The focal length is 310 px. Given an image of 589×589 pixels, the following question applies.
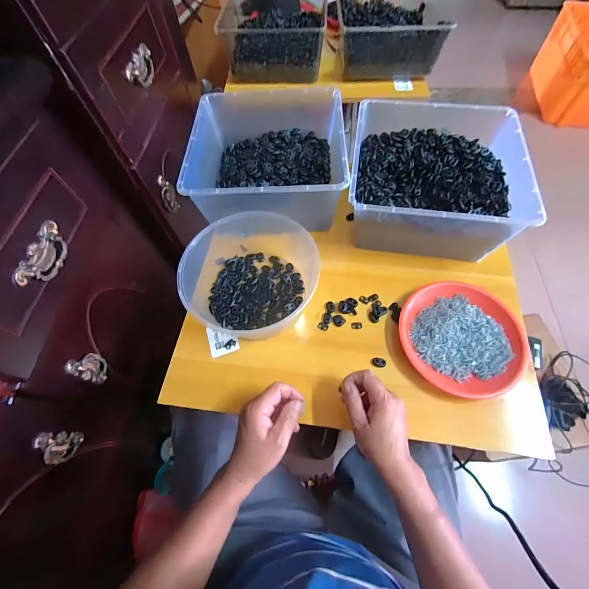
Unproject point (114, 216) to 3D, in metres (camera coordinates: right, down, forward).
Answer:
(-0.321, -0.139, 0.545)

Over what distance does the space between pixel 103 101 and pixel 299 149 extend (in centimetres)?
38.5

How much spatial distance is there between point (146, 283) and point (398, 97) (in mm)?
895

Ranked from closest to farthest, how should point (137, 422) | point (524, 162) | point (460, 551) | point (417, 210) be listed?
point (460, 551)
point (417, 210)
point (524, 162)
point (137, 422)

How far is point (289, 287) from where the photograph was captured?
1.875ft

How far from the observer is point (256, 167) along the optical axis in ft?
2.201

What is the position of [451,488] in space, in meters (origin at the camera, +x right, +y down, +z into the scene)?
(0.266, 0.326, 0.522)

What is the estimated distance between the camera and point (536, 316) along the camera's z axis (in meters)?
0.800

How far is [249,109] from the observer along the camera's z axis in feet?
2.245

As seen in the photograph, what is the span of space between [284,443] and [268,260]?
336mm

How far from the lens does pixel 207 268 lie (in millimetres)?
618

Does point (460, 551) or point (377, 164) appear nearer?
point (460, 551)

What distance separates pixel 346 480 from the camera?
549mm

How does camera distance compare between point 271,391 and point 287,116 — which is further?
point 287,116

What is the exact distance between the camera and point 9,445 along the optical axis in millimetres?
381

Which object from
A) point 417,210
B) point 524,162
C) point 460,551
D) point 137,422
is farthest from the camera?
point 137,422

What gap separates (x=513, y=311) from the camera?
54.0 centimetres

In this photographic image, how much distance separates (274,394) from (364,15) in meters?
1.164

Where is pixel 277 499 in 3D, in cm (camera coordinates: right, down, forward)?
(-2.9, 34.8, 53.3)

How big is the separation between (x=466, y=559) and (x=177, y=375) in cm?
44.8

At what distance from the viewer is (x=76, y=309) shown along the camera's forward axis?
47.0 centimetres

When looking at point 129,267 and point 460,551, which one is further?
point 129,267

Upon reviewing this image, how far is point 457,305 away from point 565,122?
1737 mm
